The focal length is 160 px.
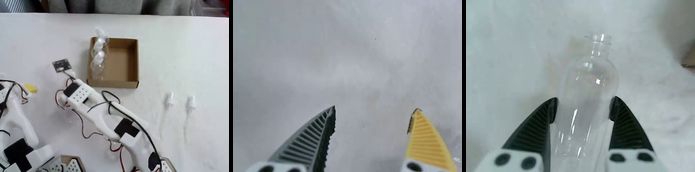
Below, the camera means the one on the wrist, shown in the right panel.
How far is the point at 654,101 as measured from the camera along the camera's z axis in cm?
13.4

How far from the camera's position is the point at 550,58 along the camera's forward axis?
0.146 metres

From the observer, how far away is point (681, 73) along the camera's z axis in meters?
0.125

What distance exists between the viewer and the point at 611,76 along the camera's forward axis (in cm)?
13.8

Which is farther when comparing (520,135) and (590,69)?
(590,69)

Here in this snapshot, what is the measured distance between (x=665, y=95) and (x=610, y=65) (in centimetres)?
5.1

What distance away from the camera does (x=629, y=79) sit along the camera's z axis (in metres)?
0.135

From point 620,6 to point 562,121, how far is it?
0.368 ft

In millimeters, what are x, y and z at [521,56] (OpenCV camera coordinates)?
(-59, -28, 152)

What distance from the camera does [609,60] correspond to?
135 millimetres

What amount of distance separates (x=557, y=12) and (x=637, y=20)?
0.218 ft

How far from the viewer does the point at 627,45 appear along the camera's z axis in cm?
13.0

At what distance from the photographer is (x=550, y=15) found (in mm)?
139

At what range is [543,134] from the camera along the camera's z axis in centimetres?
9.5

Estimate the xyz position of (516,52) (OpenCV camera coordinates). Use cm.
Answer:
(-6.4, -3.2, 15.2)

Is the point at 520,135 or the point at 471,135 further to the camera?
the point at 471,135

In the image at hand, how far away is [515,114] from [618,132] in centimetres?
11.2

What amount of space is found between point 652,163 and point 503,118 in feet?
0.492

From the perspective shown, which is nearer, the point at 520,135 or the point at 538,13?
the point at 520,135

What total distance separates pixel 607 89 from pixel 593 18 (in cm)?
6.0

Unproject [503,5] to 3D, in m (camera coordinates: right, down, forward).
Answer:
(-0.073, -0.073, 0.146)
